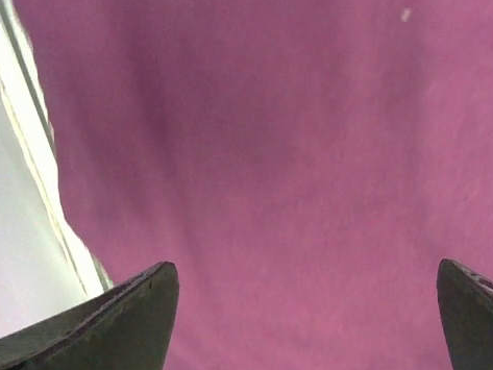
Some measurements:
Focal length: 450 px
Distance from the claw tips to the purple cloth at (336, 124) is estimated at 8.4 cm.
